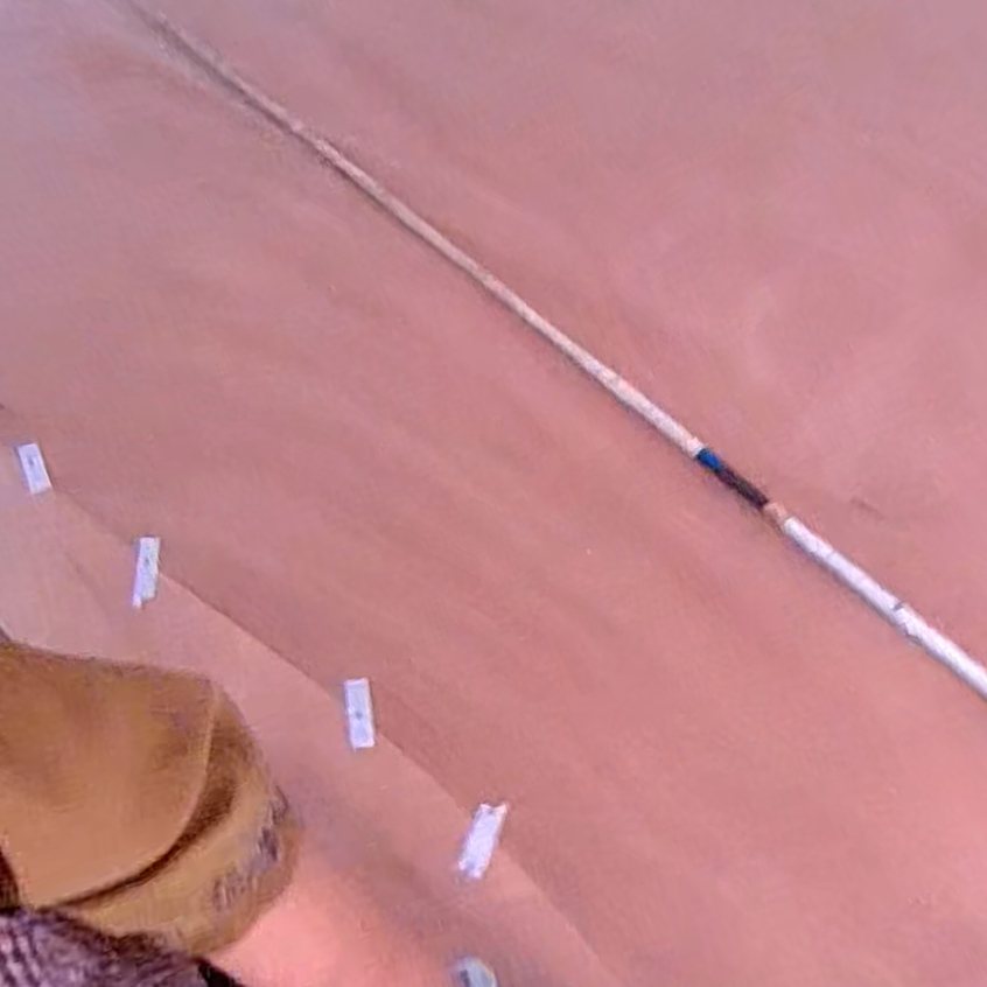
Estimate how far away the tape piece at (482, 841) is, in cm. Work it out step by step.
Edge pixels: (501, 803), (474, 880)
Actual size ≈ 4.6 cm
Size in pixels = √((501 − 474)² + (880 − 803)²) = 82 px
Focal length ≈ 840 px
Depth = focal length × actual size ÷ size in pixels = 840 × 4.6 ÷ 82 = 47.1 cm
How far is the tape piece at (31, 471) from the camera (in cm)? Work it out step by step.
Edge pixels: (25, 443), (41, 493)
Actual size ≈ 3.8 cm
Size in pixels = √((41 − 25)² + (493 − 443)²) = 52 px
Depth = focal length × actual size ÷ size in pixels = 840 × 3.8 ÷ 52 = 61.4 cm
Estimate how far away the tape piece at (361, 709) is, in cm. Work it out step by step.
Edge pixels: (355, 679), (364, 749)
Actual size ≈ 4.3 cm
Size in pixels = √((364 − 355)² + (749 − 679)²) = 71 px
Depth = focal length × actual size ÷ size in pixels = 840 × 4.3 ÷ 71 = 50.9 cm
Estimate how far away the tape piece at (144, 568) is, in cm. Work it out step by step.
Edge pixels: (149, 536), (142, 607)
Actual size ≈ 4.8 cm
Size in pixels = √((149 − 142)² + (607 − 536)²) = 71 px
Depth = focal length × actual size ÷ size in pixels = 840 × 4.8 ÷ 71 = 56.8 cm
